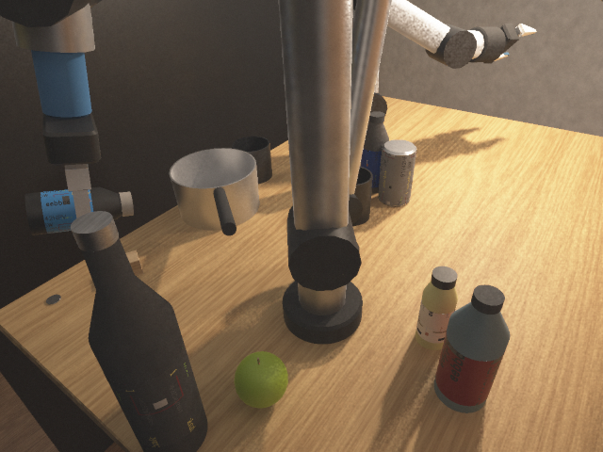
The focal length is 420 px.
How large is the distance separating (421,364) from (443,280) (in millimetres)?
126

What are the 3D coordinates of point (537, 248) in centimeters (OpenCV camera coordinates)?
(41.5, 3.9, 74.4)

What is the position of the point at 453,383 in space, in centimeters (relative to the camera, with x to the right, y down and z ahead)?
(17.3, 18.0, 48.3)

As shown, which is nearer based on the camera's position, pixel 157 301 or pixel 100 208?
pixel 157 301

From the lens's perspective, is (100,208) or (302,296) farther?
(302,296)

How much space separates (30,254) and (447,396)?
3.168ft

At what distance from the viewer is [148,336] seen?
36.3cm

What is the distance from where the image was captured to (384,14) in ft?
1.651

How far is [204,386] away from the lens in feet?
1.785

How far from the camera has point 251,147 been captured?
3.269ft

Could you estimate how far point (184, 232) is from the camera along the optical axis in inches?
32.36

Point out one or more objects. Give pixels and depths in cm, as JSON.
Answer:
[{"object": "pot", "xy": [214, 174], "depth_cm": 93.3}, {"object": "can", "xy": [397, 172], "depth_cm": 81.7}, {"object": "bottle", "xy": [436, 308], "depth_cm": 53.2}]

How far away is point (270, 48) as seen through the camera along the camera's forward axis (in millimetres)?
1444

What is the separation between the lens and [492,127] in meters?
1.171

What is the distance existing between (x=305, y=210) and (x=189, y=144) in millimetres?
899

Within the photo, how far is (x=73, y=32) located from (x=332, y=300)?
0.421 metres

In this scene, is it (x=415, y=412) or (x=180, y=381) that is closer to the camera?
(x=180, y=381)

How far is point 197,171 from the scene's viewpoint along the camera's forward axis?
0.912 m
